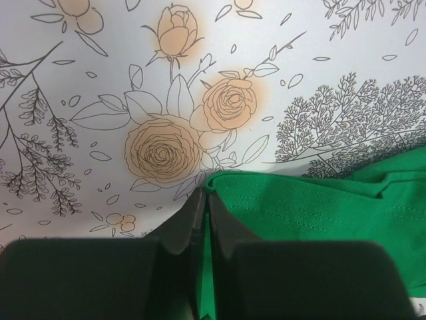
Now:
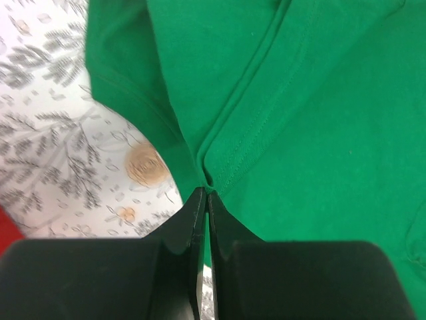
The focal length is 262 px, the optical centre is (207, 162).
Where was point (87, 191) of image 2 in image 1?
[57, 190]
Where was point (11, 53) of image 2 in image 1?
out of view
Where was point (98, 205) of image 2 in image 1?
[76, 209]
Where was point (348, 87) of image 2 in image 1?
out of view
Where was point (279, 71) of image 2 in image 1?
out of view
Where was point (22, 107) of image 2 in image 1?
out of view
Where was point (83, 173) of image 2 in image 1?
[47, 163]
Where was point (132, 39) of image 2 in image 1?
out of view
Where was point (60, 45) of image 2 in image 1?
out of view
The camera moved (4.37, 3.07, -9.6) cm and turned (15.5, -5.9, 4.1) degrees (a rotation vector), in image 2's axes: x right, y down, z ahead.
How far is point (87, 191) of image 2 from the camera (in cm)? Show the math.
In image 1: (57, 190)
Lens distortion: small
Without the rotation = (57, 190) rotated by (-15.5, 5.9, -4.1) degrees = (87, 272)
Shift in y = 272 - 191 = 81 px
Pixels from centre = 272 - 162 = 110 px
Depth = (focal length * move down - pixels from centre * move ahead) / shift = (262 * 3.07 - 110 * (-9.6)) / 81 = (804.34 - (-1056)) / 81 = 1860.34 / 81 = 23.0 cm
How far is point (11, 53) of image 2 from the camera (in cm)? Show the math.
In image 1: out of view, so can't triangulate
Estimated depth ~ 19.3 cm
